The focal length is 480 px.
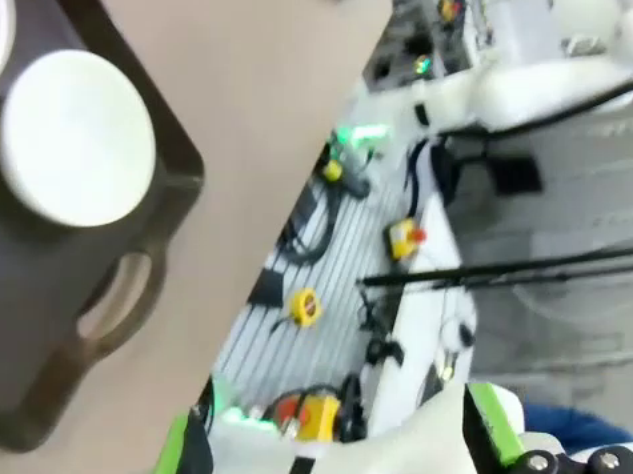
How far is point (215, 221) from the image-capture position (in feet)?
1.577

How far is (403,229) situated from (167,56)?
86.9 centimetres

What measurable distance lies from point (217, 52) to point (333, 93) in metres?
0.253

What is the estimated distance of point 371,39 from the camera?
813mm

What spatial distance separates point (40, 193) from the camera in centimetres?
28.4

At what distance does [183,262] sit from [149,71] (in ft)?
0.593

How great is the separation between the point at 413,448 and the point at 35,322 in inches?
13.93

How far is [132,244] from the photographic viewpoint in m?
0.383

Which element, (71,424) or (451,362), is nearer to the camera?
(71,424)

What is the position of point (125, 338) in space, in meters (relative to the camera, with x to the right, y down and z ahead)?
(-0.154, 0.084, 0.367)

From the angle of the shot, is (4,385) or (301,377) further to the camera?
(301,377)

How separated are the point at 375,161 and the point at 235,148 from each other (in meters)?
0.614

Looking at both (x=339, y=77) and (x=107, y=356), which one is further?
(x=339, y=77)

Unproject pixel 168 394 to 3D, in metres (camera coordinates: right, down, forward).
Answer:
(-0.132, 0.143, 0.407)

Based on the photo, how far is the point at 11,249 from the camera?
0.280 metres

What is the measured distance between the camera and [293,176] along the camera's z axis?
61.4cm

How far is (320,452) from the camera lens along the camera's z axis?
1.571ft

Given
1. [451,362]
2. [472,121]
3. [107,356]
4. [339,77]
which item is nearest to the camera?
[107,356]

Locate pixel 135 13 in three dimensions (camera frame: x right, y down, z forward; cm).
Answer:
(-16.5, -20.3, 38.7)

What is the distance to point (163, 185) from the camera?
41.6 cm

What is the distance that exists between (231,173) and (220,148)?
1.18 inches

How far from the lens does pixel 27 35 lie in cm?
28.4

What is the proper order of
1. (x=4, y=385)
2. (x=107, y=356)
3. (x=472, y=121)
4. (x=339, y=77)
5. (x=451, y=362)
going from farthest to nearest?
(x=451, y=362), (x=472, y=121), (x=339, y=77), (x=107, y=356), (x=4, y=385)
